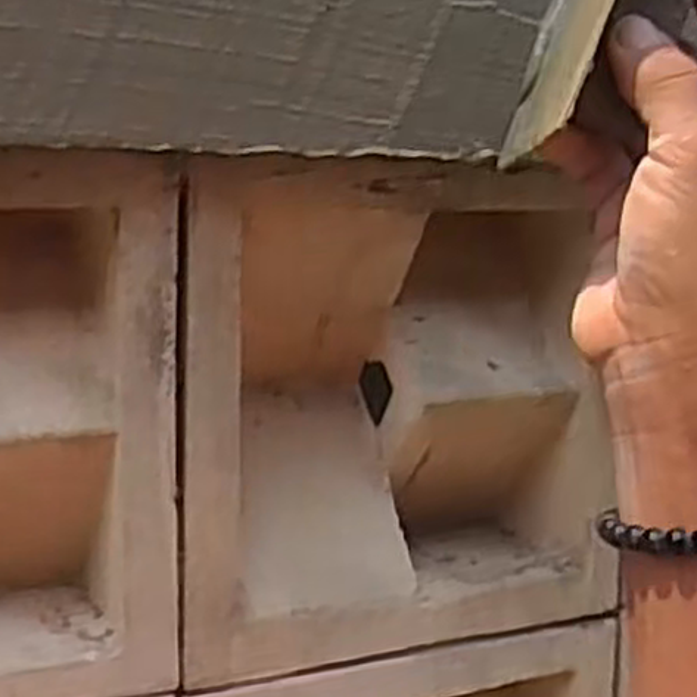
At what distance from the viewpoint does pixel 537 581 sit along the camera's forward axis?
19.33 inches

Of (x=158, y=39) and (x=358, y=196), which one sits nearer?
(x=158, y=39)

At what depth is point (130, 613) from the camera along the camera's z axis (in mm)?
416

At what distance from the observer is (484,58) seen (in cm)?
42.3

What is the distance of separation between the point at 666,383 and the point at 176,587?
20.0cm

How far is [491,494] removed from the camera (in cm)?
54.0

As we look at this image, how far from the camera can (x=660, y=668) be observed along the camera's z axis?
33.4 cm

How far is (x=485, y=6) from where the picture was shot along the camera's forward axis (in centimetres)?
42.0

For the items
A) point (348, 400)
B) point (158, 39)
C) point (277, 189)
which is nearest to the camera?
point (158, 39)

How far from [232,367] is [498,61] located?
0.503 feet

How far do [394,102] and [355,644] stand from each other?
0.214m

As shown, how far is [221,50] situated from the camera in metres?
0.384

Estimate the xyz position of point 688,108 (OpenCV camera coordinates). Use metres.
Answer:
(0.100, -0.071, 0.325)

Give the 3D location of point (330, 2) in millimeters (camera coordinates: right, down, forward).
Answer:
(-6, -123, 397)

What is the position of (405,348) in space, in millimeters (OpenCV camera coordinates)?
(24, 0, 472)

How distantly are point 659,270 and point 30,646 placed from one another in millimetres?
261

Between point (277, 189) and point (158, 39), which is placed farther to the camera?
point (277, 189)

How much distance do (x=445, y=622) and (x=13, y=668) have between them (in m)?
0.170

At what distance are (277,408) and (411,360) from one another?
0.212 feet

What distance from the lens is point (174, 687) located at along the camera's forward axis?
42.8 cm

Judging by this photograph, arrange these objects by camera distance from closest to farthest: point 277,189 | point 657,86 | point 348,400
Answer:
1. point 657,86
2. point 277,189
3. point 348,400

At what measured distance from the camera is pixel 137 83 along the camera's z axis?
1.229ft

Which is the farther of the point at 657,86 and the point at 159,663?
the point at 159,663
